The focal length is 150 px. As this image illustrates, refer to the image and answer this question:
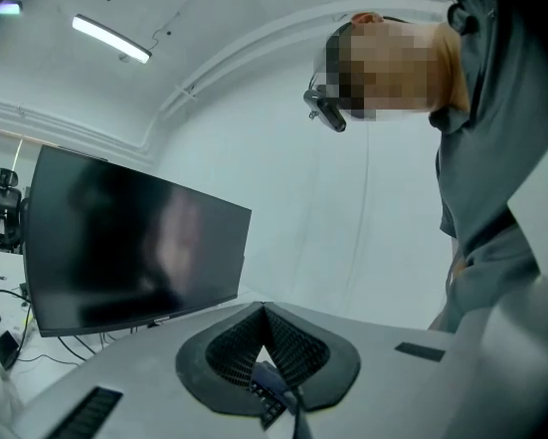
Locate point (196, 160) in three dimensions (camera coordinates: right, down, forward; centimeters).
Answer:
(-90.9, -71.6, 159.7)

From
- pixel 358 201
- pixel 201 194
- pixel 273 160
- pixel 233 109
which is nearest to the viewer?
pixel 201 194

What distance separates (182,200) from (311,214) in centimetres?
69.3

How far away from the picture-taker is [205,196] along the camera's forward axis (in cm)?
38.6

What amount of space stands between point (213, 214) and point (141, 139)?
280.3 centimetres

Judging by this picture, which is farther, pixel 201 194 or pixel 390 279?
pixel 390 279

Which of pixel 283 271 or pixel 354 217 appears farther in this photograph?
pixel 283 271

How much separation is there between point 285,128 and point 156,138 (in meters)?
2.526

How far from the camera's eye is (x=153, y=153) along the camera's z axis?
7.071 ft

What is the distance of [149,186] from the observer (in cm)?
25.5

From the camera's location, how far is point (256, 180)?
3.632 ft

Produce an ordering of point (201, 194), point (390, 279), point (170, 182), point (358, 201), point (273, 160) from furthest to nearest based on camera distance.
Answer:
1. point (273, 160)
2. point (358, 201)
3. point (390, 279)
4. point (201, 194)
5. point (170, 182)

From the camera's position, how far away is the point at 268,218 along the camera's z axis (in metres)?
0.995

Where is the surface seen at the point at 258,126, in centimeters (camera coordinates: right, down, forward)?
(-12.8, -82.2, 121.9)

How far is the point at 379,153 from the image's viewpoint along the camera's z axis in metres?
0.739

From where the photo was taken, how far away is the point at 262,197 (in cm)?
105.0

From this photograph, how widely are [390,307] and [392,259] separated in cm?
23.8

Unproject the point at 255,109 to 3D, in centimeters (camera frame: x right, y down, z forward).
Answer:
(-16.4, -107.2, 129.1)

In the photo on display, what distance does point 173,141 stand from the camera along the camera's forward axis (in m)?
2.148

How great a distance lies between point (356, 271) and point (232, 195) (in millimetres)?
1021

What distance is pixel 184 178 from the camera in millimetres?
1657

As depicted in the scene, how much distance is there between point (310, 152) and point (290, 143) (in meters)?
0.179

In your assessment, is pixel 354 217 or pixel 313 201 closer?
pixel 354 217
